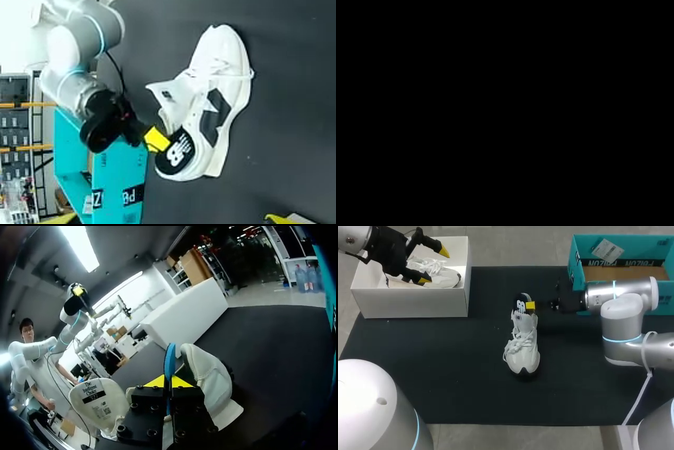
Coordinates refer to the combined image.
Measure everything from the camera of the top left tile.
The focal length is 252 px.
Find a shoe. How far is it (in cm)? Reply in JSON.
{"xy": [205, 95], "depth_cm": 40.5}
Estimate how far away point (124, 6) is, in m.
0.74
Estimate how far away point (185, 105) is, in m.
0.39
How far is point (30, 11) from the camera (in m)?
2.54
